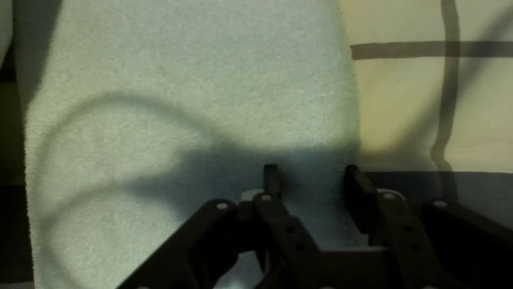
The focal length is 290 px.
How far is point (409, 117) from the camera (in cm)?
17.8
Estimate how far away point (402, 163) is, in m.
0.177
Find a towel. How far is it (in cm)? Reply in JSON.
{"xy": [186, 91], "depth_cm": 17.0}
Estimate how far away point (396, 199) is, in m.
0.125
